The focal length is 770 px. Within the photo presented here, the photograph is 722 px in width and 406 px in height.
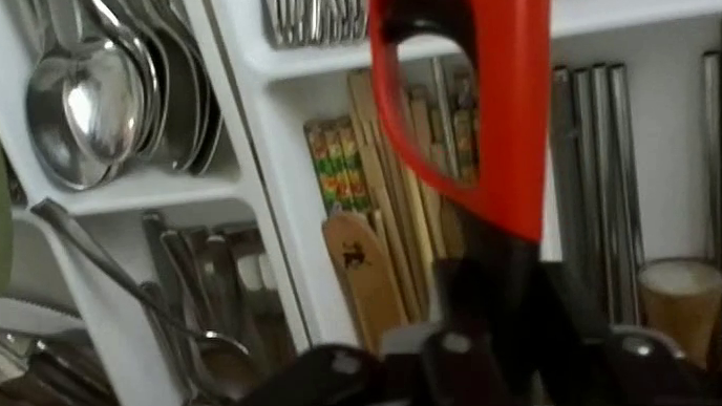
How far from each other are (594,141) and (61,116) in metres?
0.256

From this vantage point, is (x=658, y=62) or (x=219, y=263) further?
(x=219, y=263)

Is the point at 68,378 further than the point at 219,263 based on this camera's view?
Yes

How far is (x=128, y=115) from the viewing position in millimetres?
375

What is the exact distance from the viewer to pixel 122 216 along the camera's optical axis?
422 millimetres

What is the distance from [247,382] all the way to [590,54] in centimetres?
27.1

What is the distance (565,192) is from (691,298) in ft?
0.250

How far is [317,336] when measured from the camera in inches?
16.17

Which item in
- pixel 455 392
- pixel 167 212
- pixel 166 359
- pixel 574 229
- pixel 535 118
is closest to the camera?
pixel 455 392

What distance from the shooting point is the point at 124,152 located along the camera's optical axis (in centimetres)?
37.9

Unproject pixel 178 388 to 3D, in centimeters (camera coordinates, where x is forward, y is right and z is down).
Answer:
(47.4, -11.3, 11.6)

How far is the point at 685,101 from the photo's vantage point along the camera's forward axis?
0.350m

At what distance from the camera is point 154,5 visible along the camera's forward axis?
357 millimetres

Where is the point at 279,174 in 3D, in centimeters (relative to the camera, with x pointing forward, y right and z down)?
(36.7, -3.9, -1.3)

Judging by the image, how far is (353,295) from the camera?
41.6cm

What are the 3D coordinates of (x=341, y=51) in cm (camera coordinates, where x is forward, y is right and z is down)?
(33.2, -0.8, -6.5)

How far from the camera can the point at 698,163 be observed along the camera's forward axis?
36.1cm

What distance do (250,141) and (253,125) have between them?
11 millimetres

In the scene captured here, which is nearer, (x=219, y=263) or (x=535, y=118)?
(x=535, y=118)

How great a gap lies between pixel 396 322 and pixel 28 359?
0.777ft

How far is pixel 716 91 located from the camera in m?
0.345

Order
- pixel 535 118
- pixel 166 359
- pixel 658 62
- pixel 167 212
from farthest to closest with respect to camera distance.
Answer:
pixel 166 359 > pixel 167 212 > pixel 658 62 > pixel 535 118
